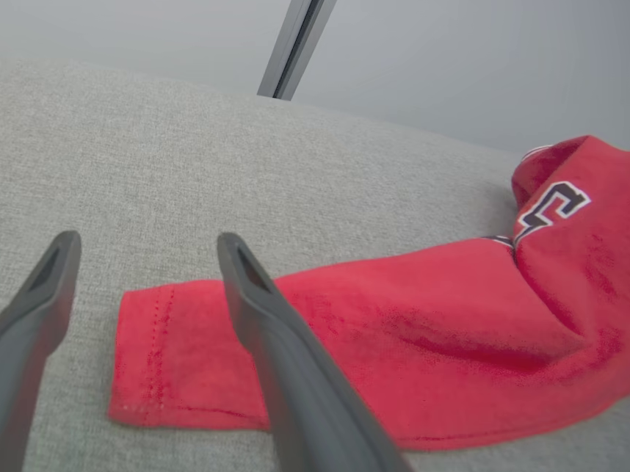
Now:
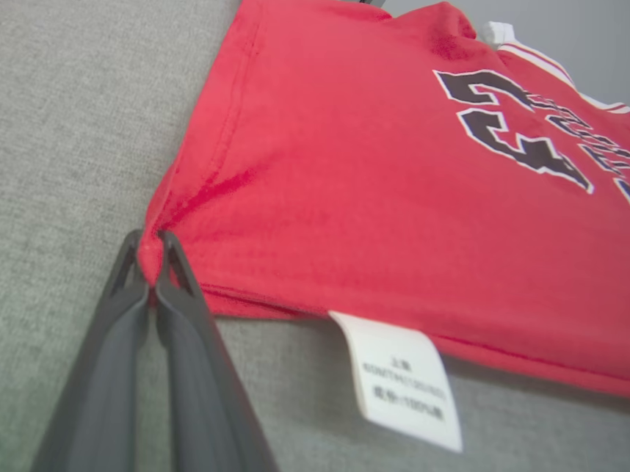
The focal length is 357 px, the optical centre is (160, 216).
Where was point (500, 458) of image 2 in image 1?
out of view
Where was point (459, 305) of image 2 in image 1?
hidden
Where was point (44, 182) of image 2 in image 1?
out of view
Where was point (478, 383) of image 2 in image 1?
out of view
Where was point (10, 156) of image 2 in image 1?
out of view
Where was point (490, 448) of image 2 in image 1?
out of view
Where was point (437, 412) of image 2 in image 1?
out of view
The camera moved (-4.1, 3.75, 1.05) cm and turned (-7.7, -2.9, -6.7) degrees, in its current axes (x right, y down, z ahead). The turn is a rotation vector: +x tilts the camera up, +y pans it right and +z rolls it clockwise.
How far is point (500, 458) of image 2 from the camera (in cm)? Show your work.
In image 1: out of view, so can't triangulate
Depth ~ 9.5 cm
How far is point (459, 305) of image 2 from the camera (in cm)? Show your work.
In image 1: hidden, so can't triangulate
Depth ~ 11.3 cm
